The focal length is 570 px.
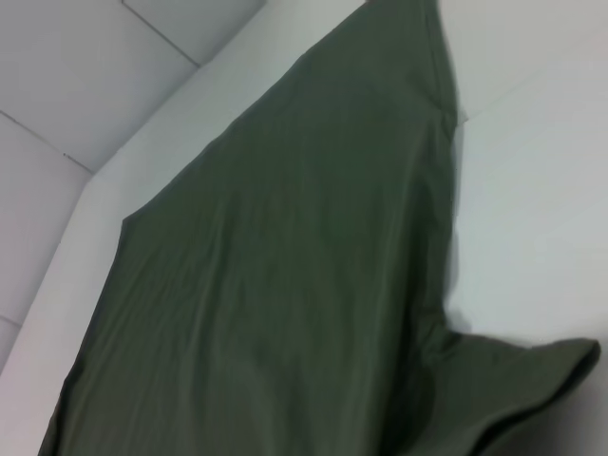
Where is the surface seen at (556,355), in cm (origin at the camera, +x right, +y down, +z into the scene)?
(9.8, 5.0, 23.1)

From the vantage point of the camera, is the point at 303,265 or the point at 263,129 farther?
the point at 263,129

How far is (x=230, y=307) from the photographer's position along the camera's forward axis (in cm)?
46.5

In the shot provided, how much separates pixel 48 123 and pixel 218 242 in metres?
0.753

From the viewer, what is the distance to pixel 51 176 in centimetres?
117.0

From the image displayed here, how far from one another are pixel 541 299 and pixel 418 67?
0.798ft

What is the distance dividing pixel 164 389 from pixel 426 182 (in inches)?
10.70

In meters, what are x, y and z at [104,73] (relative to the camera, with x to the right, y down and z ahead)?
(-0.367, -0.283, 1.045)

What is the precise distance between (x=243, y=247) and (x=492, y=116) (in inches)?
9.60

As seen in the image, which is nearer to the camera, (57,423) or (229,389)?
(229,389)

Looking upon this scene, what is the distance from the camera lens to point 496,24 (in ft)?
1.326

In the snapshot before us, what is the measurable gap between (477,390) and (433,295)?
0.210 ft

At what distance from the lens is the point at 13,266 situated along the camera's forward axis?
103.4 cm

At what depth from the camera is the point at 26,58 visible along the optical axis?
1034mm

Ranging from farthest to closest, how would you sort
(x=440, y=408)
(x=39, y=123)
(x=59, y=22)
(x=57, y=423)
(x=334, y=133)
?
(x=39, y=123), (x=59, y=22), (x=57, y=423), (x=334, y=133), (x=440, y=408)

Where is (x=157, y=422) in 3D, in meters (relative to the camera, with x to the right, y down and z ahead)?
(-0.118, 0.149, 0.452)

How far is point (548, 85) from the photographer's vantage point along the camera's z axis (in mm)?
332

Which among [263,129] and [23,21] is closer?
[263,129]

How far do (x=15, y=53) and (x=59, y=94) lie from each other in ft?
0.322

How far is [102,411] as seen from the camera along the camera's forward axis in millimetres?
536

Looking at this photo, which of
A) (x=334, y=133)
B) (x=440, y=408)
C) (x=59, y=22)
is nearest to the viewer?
(x=440, y=408)

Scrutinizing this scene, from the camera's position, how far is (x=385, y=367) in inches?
11.77

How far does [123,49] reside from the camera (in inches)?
39.67
